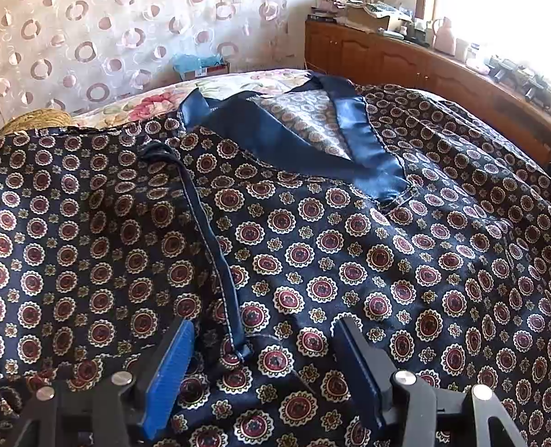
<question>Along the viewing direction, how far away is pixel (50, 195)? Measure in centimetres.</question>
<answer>14.7</answer>
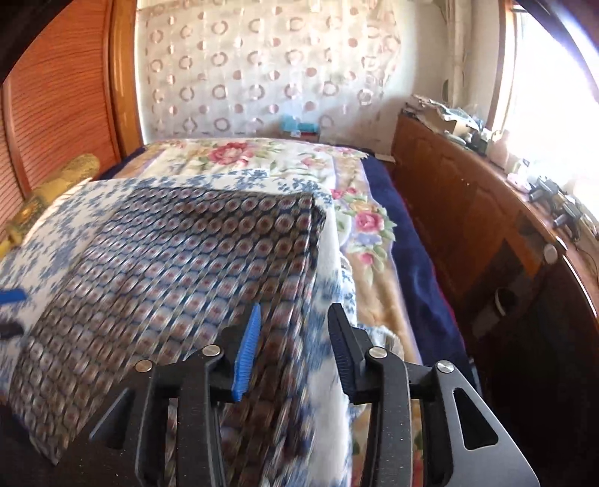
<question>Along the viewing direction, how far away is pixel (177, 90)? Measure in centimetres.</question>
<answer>151.8</answer>
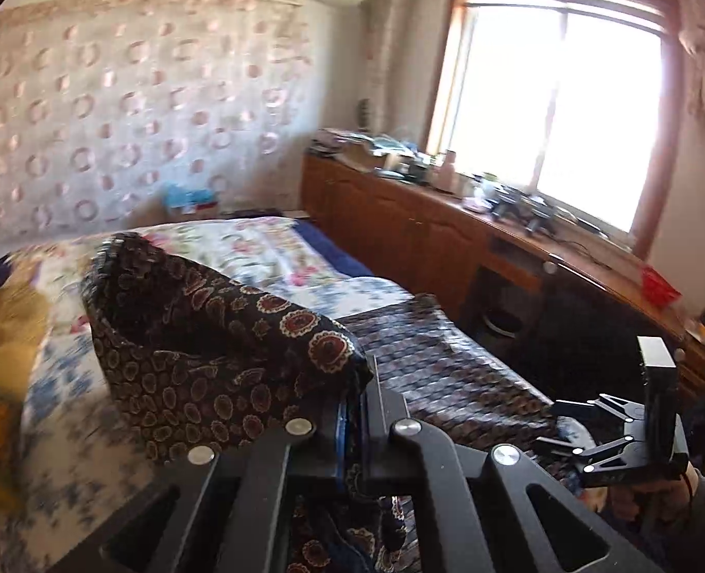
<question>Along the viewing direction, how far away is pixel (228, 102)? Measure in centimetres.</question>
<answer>162.5</answer>
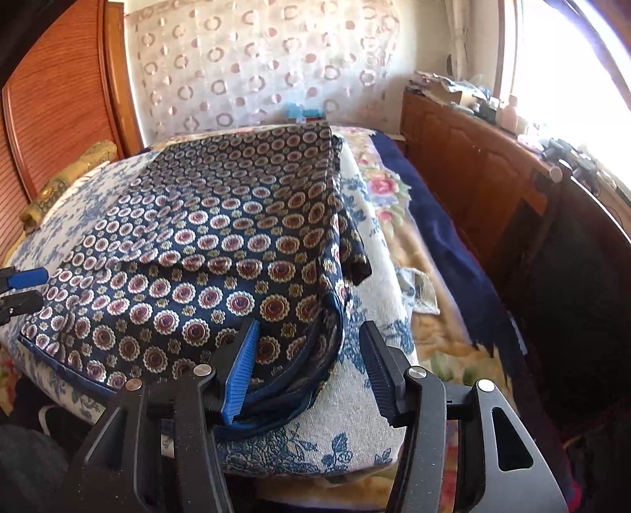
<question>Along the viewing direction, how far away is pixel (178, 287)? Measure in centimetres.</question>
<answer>13.5</answer>
